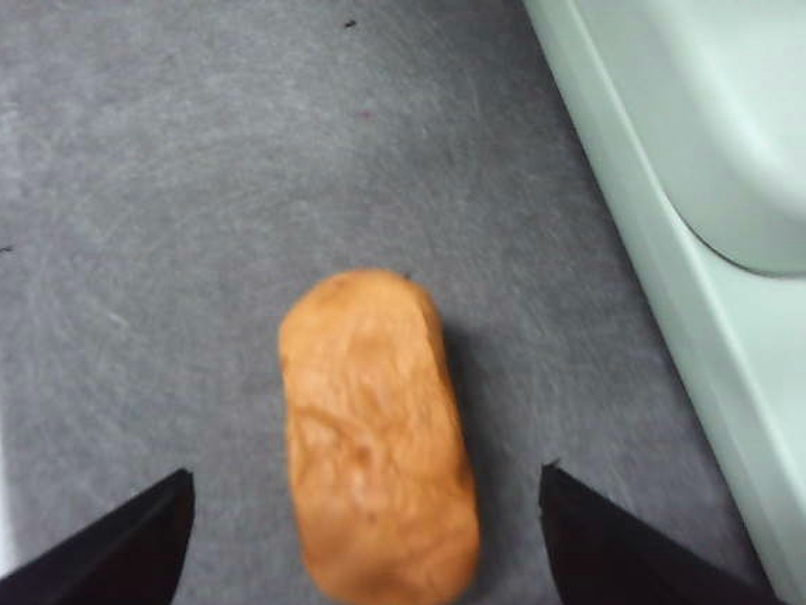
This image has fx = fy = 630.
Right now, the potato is 43 millimeters from the gripper tips.
